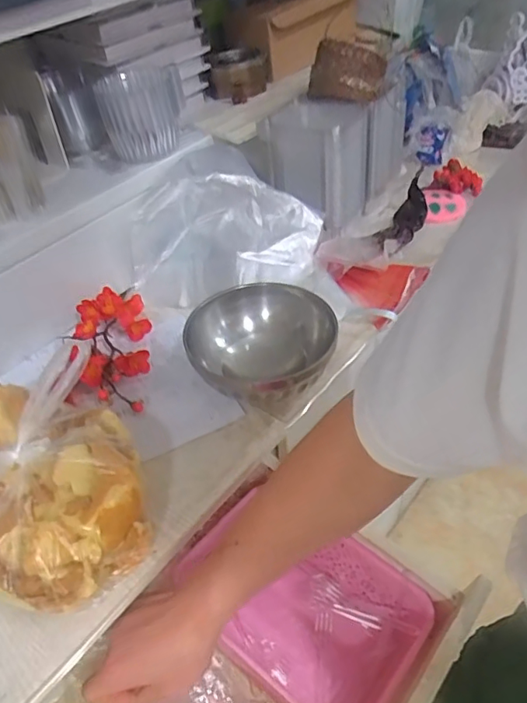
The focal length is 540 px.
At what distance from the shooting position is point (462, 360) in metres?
0.289

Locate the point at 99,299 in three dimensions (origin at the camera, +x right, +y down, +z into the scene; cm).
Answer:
(-22.5, -7.1, 74.7)

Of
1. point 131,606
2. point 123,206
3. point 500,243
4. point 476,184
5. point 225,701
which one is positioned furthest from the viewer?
point 476,184

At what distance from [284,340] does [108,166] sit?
14.88 inches

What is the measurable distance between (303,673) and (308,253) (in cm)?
53.0

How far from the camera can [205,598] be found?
0.444 m

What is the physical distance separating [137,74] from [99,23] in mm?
77

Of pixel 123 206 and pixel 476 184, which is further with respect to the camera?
pixel 476 184

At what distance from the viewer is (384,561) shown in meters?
0.560

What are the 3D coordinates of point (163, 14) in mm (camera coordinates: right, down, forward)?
(-143, -481, 801)

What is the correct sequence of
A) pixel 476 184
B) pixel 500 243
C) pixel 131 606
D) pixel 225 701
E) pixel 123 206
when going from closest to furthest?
pixel 500 243 < pixel 131 606 < pixel 225 701 < pixel 123 206 < pixel 476 184

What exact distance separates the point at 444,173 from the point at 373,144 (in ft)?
0.641

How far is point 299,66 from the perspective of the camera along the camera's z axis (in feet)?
3.210

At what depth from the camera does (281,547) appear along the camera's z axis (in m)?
0.439

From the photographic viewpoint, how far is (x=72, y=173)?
78.4 centimetres

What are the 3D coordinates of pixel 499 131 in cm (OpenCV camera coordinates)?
(44.7, -41.5, 105.0)

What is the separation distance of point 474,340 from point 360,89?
2.085 feet

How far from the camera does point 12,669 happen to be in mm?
437

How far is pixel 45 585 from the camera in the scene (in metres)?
0.435

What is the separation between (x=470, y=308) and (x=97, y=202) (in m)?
0.577

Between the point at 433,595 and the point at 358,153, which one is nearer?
the point at 433,595

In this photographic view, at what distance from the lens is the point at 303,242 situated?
77.2 cm
